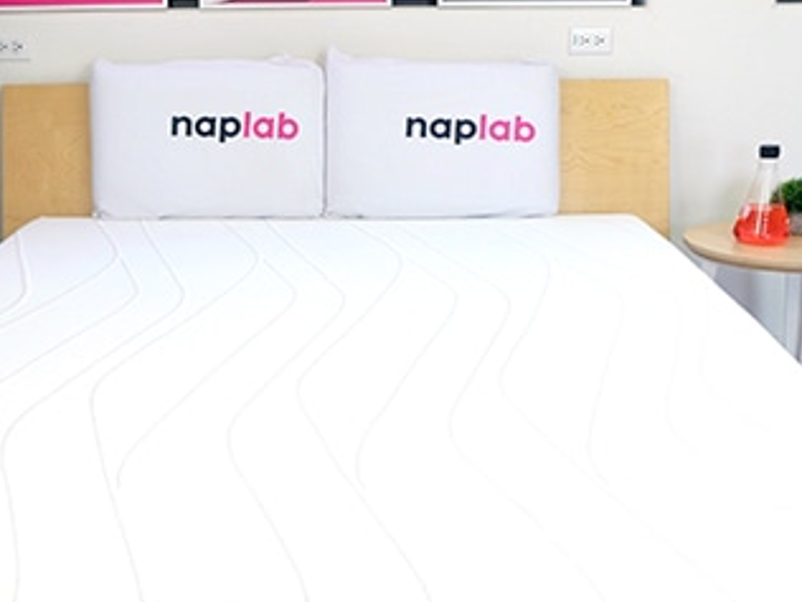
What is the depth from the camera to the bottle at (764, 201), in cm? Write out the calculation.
Opposite edges: (760, 144), (769, 246)
True span parallel to the image plane ≈ 26.0 cm
Span in the image = sqrt((769 - 760)^2 + (246 - 144)^2) = 102 px
Focal length ≈ 1230 px
Distance = focal length * true span / span in the image = 1230 * 26.0 / 102 = 313.5 cm
